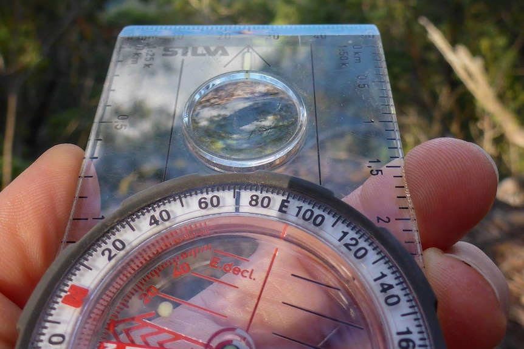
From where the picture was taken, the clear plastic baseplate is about 12.5 centimeters away.
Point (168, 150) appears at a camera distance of 12.3 centimeters.
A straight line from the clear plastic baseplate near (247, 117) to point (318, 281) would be 3.4 centimeters long.
